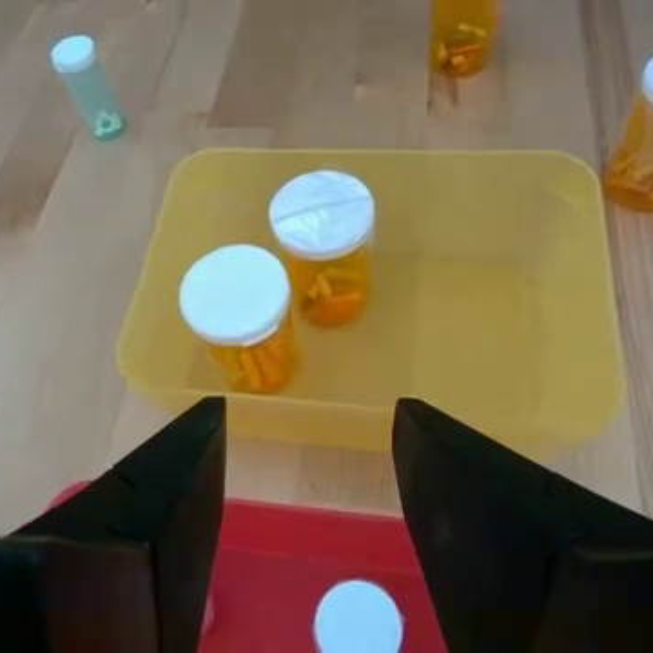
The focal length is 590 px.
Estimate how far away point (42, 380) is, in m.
0.316
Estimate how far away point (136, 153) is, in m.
0.392
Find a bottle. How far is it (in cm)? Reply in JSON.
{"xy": [75, 53], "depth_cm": 35.1}
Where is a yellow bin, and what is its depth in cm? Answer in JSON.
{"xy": [481, 336], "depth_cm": 28.6}
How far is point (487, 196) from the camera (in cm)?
27.2
